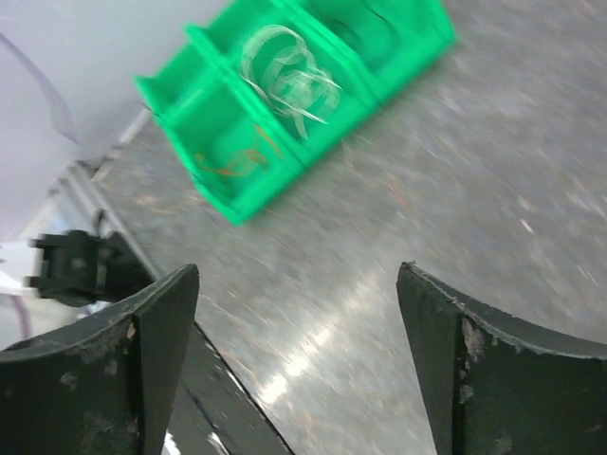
Operator: Horizontal alignment with the green tray at (241,151) requires moving which way, left or right?
Robot: Left, that's it.
Operator: Tell me whether the jaws would still fall short of the green tray at (241,151) once pushed 900 millimeters along their axis.
Robot: no
